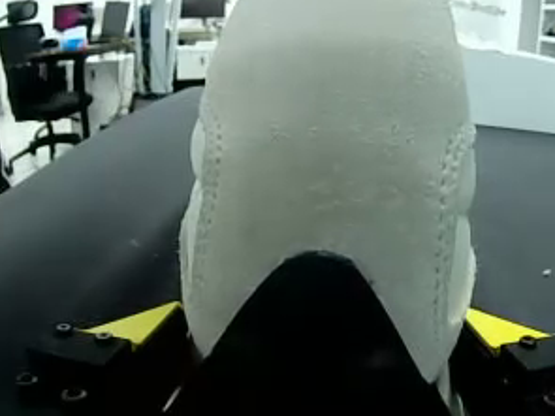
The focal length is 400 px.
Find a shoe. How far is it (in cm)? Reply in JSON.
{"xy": [326, 144], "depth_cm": 7.8}
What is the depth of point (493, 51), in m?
0.447
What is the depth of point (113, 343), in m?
0.071
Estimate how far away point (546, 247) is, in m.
0.205
